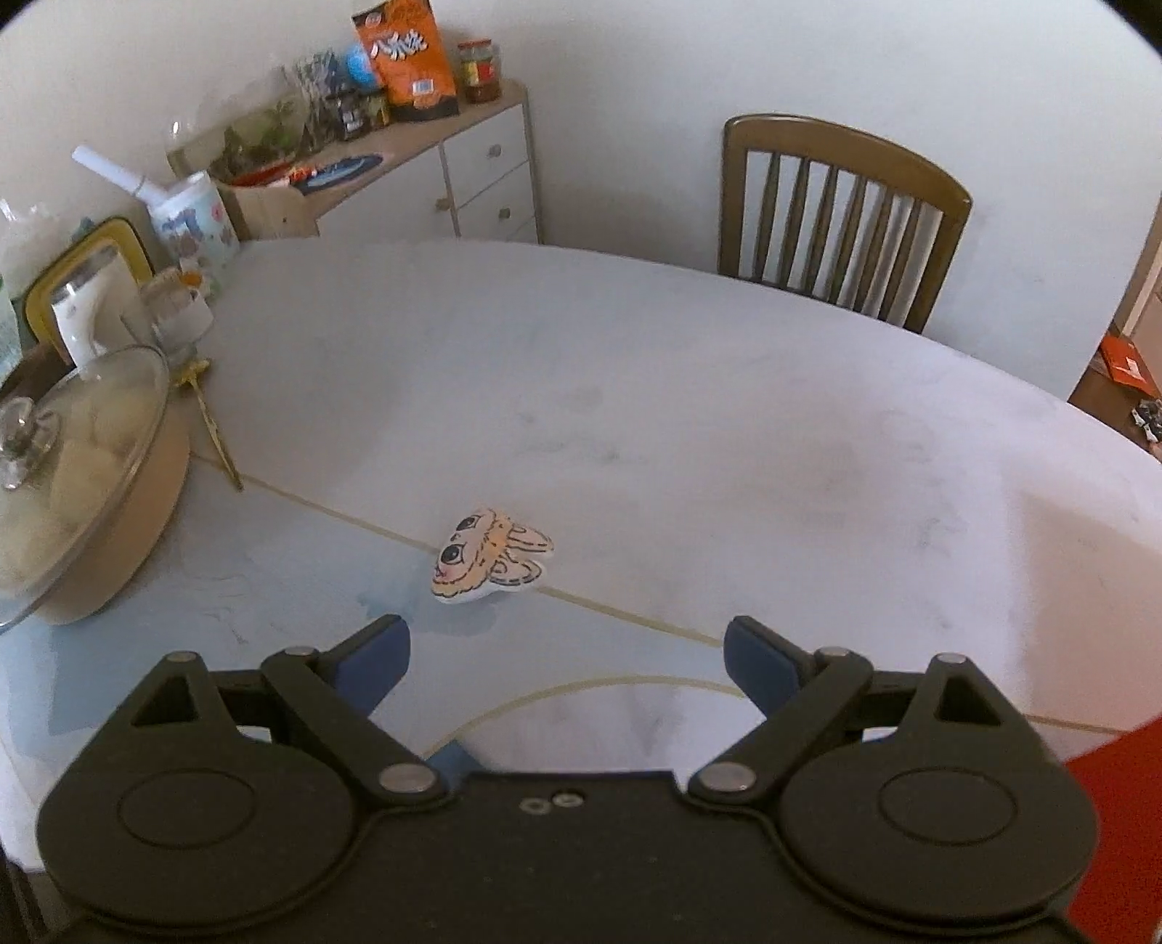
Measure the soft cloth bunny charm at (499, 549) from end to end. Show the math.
Actual span: about 4.0 cm
Edges: (472, 599), (514, 522)
Span in the image = sqrt((514 - 472)^2 + (599 - 522)^2) = 88 px
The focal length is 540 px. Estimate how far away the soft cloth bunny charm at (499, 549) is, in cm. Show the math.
Distance = focal length * actual span / span in the image = 540 * 4.0 / 88 = 24.5 cm
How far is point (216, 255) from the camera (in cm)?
52.1
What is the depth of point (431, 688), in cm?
23.0
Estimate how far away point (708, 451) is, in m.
0.302
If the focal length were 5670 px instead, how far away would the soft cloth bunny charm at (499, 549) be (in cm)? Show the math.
Distance = focal length * actual span / span in the image = 5670 * 4.0 / 88 = 257.7 cm
